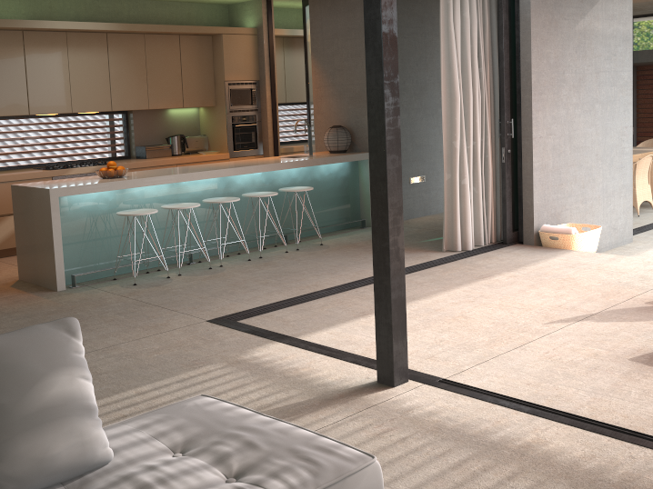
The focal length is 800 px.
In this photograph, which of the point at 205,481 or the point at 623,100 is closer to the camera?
the point at 205,481

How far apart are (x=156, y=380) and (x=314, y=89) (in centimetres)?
624

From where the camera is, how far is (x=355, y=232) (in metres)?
9.41

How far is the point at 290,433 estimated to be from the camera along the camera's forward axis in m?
2.83

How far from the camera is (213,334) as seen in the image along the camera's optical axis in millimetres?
5507

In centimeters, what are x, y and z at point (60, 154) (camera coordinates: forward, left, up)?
(979, 329, 111)

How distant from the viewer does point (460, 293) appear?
645 cm

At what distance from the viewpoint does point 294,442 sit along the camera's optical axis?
109 inches

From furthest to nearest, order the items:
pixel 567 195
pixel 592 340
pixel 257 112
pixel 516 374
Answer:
1. pixel 257 112
2. pixel 567 195
3. pixel 592 340
4. pixel 516 374

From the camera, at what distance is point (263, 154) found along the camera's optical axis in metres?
11.1

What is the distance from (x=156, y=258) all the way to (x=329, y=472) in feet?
17.8

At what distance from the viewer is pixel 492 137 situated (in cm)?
822

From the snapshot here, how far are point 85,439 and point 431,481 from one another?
144cm

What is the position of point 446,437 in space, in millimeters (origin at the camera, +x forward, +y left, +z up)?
(3741, -541, -873)

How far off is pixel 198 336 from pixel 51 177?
435 cm

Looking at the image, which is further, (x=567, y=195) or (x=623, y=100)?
(x=623, y=100)

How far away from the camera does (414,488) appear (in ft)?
10.8

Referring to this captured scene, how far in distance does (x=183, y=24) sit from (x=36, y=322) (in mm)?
5875

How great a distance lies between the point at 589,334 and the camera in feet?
17.2

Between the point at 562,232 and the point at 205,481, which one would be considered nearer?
the point at 205,481

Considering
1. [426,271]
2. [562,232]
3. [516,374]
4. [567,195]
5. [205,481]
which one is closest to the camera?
[205,481]

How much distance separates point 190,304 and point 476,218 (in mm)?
3249

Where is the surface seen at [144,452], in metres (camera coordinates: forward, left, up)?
(2.77, 0.62, -0.70)
